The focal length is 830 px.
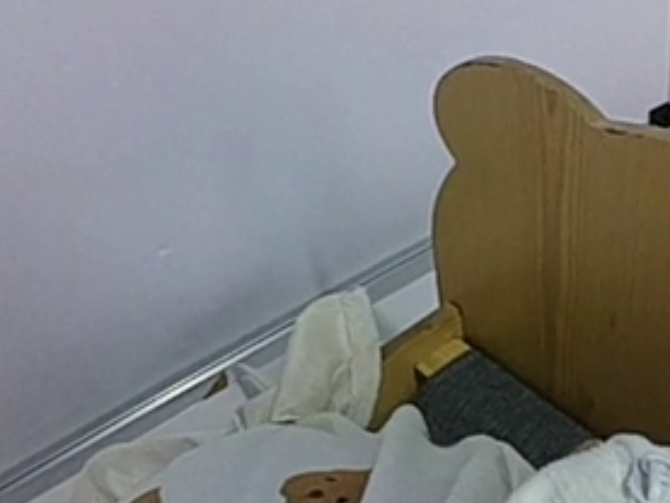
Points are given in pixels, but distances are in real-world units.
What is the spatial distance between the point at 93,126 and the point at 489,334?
0.277 metres

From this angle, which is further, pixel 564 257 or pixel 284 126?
pixel 284 126

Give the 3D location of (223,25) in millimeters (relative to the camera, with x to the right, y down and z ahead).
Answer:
(-74, -147, 522)

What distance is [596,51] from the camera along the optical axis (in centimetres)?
71.3

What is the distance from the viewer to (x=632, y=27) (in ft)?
2.378

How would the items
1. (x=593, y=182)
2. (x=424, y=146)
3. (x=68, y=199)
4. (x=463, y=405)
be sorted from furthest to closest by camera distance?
(x=424, y=146) > (x=68, y=199) > (x=463, y=405) > (x=593, y=182)

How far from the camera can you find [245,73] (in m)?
0.546

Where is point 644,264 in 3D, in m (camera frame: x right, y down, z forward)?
(0.122, 0.004, 0.310)

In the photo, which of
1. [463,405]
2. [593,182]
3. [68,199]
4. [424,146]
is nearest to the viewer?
[593,182]

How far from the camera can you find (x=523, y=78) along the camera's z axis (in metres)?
0.314

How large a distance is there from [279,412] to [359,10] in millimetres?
293

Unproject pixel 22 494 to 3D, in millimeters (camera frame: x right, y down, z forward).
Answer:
(-235, 174, 566)

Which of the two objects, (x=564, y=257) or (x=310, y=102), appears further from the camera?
(x=310, y=102)

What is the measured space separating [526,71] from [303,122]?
294 mm

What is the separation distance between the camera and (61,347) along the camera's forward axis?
56.5 cm

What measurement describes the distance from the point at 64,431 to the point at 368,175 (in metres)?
0.308

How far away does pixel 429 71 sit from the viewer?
2.058 ft

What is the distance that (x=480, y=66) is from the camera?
1.091ft

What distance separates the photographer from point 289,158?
59.8 cm

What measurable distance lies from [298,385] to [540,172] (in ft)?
0.578

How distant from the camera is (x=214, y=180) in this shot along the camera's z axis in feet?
1.881

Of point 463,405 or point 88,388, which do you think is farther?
point 88,388

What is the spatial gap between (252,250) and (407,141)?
14.9cm
